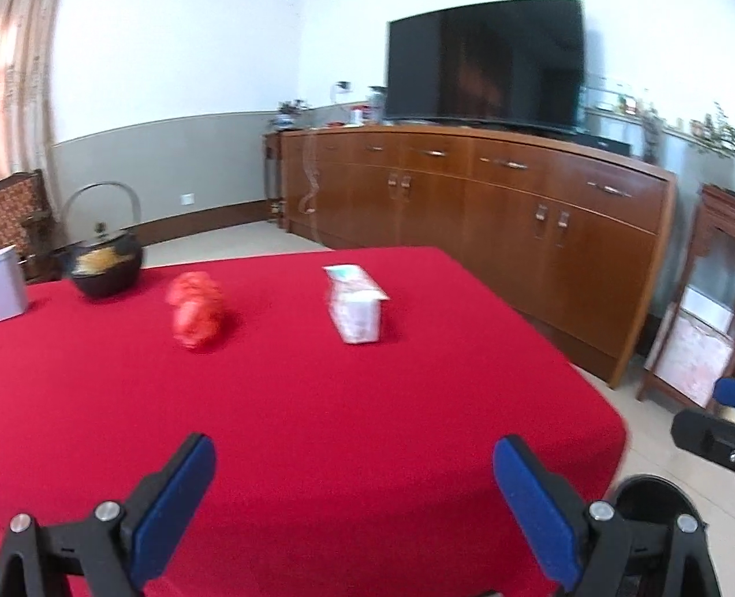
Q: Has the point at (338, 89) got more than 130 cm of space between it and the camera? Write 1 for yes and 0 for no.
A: 1
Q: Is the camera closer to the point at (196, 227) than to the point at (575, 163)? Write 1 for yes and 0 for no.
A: 0
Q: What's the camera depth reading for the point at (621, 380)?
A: That's 104 cm.
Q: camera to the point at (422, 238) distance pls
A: Depth: 157 cm.
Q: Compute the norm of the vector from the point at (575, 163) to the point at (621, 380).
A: I get 79 cm.
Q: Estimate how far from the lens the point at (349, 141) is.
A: The camera is 176 cm from the point at (349, 141).
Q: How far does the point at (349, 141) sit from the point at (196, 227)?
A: Best guess: 150 cm.
